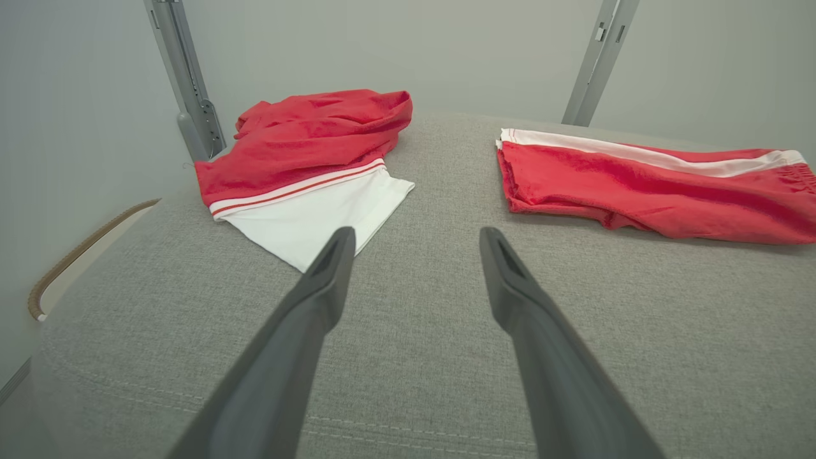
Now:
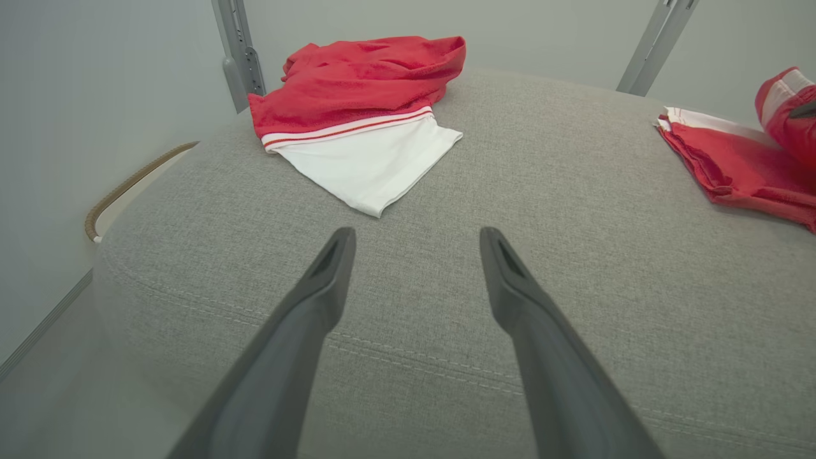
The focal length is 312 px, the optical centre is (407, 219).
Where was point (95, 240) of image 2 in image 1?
[40, 318]
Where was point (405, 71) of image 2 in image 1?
[355, 126]
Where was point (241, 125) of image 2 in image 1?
[190, 191]
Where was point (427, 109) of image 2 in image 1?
[379, 162]
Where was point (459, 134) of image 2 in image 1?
[411, 184]
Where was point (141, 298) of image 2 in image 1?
[83, 393]
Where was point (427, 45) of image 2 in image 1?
[375, 99]
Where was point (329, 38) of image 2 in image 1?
[286, 87]
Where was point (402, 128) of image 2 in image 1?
[355, 182]
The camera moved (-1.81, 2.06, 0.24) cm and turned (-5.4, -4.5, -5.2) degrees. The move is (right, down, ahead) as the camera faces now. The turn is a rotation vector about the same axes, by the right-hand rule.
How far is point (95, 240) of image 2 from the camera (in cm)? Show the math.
Match in image 1: (40, 318)
Lens distortion: too large to triangulate
Estimated depth ≈ 43.5 cm
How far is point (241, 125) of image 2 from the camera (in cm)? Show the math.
Match in image 1: (190, 191)
Lens distortion: small
With the camera's turn undone = (190, 191) rotated by (5.4, 4.5, 5.2) degrees = (226, 145)
Parallax in y = 145 − 125 = 20 px
Pixels from centre = 145 − 219 = -74 px
Depth = (focal length × move down − pixels from centre × move ahead) / parallax = (312 × 2.06 − (-74) × 0.24) / 20 = (642.72 − (-17.76)) / 20 = 660.48 / 20 = 33.0 cm
